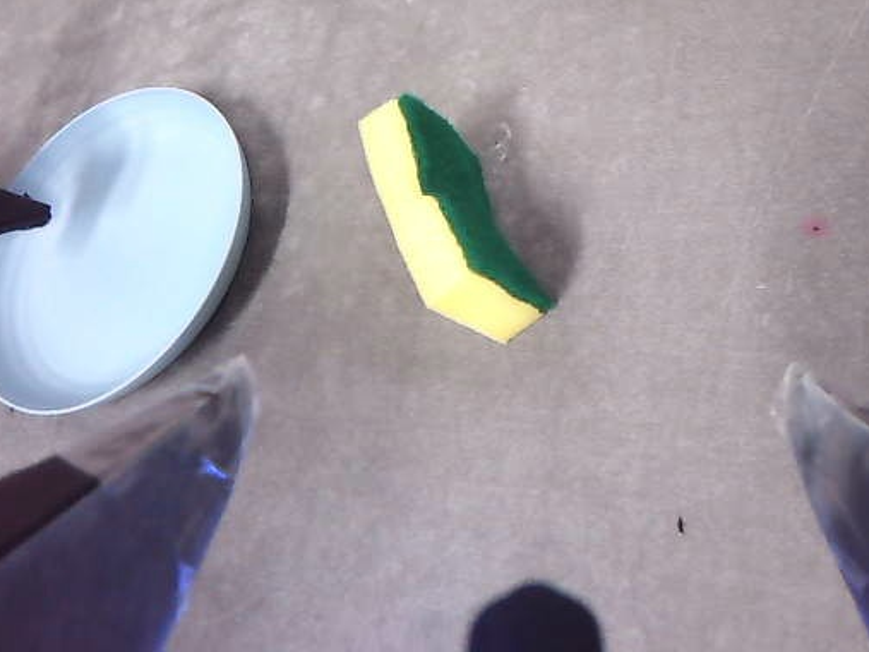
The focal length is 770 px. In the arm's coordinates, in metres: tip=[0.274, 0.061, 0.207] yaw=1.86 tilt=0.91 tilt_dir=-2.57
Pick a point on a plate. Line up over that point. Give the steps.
Plate: at (108, 249)
Where the gripper would land: (689, 536)
Offset right in the picture ≈ -0.325 m
Offset up in the picture ≈ 0.171 m
Picture right, in the arm's axes = (cos(yaw), sin(yaw)) = (cos(1.86), sin(1.86)) = (-0.285, 0.958)
Picture up, in the arm's axes = (-sin(yaw), cos(yaw)) = (-0.958, -0.285)
Move = offset right × picture right + offset up × picture up = -0.325 × (-0.285, 0.958) + 0.171 × (-0.958, -0.285) = (-0.071, -0.360) m
Goal = tip + move = (0.274, 0.061) + (-0.071, -0.360) = (0.203, -0.299) m
Distance to move = √((-0.071)² + (-0.360)²) = 0.367 m
Lined up already (within 0.02 m)? 0.367 ≥ 0.02, so no
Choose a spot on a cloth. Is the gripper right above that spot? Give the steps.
Cloth: at (453, 220)
Where the gripper would land: (689, 536)
Offset right in the picture ≈ -0.074 m
Offset up in the picture ≈ 0.114 m
Picture right, in the arm's axes = (cos(yaw), sin(yaw)) = (cos(1.86), sin(1.86)) = (-0.285, 0.958)
Picture up, in the arm's axes = (-sin(yaw), cos(yaw)) = (-0.958, -0.285)
Move = offset right × picture right + offset up × picture up = -0.074 × (-0.285, 0.958) + 0.114 × (-0.958, -0.285) = (-0.088, -0.103) m
Goal = tip + move = (0.274, 0.061) + (-0.088, -0.103) = (0.186, -0.042) m
Distance to move = √((-0.088)² + (-0.103)²) = 0.135 m
Lined up (within 0.02 m)? 0.135 ≥ 0.02, so no
